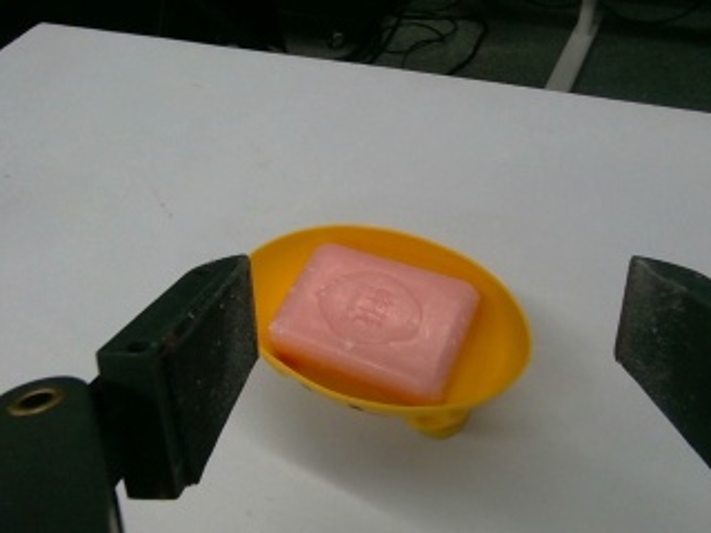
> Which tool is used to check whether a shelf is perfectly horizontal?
A spirit level
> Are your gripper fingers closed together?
No, they are wide apart.
> Which one is deeper in the image, pixel 16,314 or pixel 476,316? Reply in plain English.
My answer is pixel 16,314.
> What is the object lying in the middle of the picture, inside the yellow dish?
A pink bar of soap
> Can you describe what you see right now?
A pink bar of soap sits in a yellow oval dish on a white table, between the two dark fingers of my gripper.
> The soap at 372,323 is how far from the camera? Reply in plain English.
18.8 centimetres or so.
> How far off is pixel 301,345 from whoever took this picture? Reply in plain English.
Approximately 19.1 centimetres.
